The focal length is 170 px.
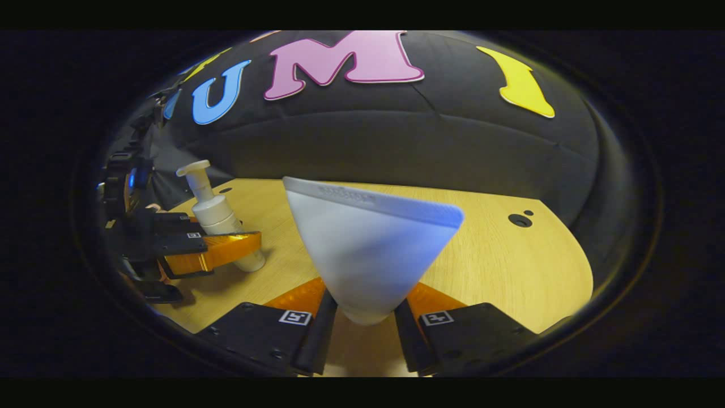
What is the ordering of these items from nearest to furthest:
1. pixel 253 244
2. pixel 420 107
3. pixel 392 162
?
pixel 253 244 → pixel 420 107 → pixel 392 162

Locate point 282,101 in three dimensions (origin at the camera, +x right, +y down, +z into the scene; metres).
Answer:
(-0.210, -0.344, 0.293)

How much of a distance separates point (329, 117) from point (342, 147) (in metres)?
0.093

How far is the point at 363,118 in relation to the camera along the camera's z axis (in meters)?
0.312

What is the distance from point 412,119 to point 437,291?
1.138 ft

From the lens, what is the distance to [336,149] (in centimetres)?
39.0

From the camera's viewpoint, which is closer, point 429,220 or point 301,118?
point 429,220

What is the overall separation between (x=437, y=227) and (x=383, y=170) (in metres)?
0.380

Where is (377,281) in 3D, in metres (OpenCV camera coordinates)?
(0.006, 0.031, 0.068)

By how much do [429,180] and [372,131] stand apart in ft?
0.620

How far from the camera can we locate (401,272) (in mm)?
63

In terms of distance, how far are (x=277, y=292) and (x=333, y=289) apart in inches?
4.88

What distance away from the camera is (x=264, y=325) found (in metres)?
0.053

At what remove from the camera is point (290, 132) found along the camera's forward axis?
371 millimetres

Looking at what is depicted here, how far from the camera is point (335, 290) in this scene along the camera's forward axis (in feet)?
0.271

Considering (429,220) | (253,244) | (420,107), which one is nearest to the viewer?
(429,220)

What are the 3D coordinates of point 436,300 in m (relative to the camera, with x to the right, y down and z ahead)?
(0.048, 0.062, 0.092)

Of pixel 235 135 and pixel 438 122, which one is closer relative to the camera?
pixel 438 122

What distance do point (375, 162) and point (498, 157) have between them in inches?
12.22

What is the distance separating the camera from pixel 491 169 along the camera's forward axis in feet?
0.993

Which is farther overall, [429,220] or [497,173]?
[497,173]

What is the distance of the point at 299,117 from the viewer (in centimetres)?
33.0

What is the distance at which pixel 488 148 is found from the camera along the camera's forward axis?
0.266m
